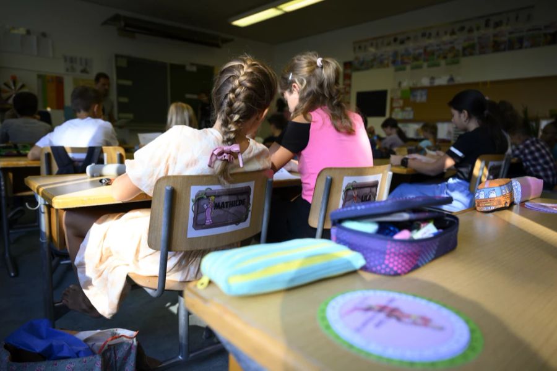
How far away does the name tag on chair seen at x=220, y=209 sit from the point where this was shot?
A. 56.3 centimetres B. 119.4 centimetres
B.

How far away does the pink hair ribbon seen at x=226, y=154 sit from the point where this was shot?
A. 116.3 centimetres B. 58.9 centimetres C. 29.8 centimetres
A.

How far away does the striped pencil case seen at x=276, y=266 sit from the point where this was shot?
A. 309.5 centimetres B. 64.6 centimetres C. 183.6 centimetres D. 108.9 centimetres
B.

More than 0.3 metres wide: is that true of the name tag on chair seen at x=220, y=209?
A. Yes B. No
B.

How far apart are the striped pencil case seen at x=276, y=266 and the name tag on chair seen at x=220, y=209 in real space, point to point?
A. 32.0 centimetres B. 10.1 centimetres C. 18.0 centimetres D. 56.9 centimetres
D.

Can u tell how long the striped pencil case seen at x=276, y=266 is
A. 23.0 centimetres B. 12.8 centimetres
A.

